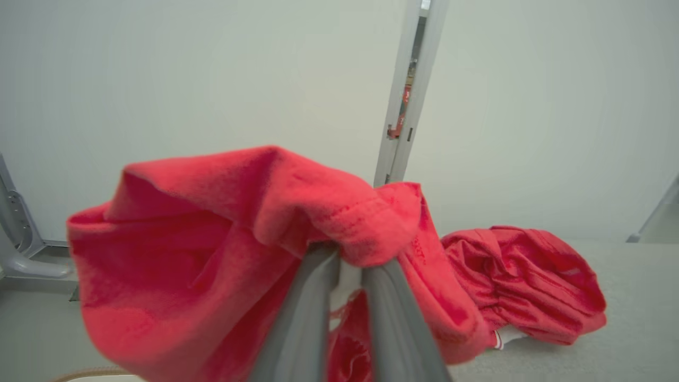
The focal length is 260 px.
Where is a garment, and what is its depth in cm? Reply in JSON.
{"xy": [524, 275], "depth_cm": 28.2}
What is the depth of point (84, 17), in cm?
49.5
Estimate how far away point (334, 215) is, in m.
0.08
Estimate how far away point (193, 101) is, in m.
0.59
